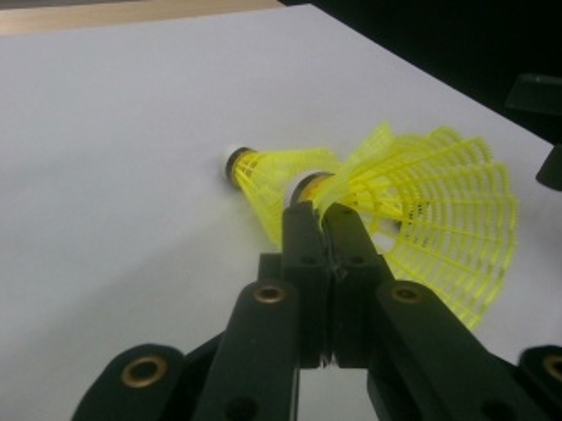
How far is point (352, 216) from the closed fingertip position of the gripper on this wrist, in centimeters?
1.4

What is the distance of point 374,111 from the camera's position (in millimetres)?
384

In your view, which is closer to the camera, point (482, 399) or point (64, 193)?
point (482, 399)

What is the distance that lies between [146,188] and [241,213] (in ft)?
0.210

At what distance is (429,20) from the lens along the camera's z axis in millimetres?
616

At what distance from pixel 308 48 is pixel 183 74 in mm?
173

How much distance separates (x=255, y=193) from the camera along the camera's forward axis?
223 mm

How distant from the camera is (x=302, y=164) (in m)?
0.221

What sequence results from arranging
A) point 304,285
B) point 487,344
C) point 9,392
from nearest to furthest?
point 304,285, point 9,392, point 487,344

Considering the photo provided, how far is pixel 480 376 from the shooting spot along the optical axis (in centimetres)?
5.2

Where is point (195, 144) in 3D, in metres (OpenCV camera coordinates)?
(-0.065, -0.050, 0.288)

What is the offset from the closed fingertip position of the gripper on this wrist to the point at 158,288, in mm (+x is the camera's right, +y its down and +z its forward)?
(-75, 35, 89)

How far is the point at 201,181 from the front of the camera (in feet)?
0.862

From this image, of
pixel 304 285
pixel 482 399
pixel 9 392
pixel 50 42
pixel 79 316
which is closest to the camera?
pixel 482 399

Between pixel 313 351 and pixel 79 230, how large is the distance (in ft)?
0.598

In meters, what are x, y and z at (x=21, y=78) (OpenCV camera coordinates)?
(-0.206, -0.105, 0.297)

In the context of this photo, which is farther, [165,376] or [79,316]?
[79,316]

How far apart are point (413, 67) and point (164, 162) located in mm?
360

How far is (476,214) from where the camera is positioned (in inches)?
6.39

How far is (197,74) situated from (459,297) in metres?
0.300

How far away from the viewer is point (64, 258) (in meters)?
0.201

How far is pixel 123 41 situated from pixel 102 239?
0.812 feet

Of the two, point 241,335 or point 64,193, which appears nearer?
point 241,335

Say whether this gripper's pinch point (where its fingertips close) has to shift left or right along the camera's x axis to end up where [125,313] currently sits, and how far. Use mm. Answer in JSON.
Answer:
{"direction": "left", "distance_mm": 87}

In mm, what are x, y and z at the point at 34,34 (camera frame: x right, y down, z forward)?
(-227, -162, 344)

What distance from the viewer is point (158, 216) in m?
0.234

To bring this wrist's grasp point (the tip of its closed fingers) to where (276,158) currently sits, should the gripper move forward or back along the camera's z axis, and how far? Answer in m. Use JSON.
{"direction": "forward", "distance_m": 0.113}
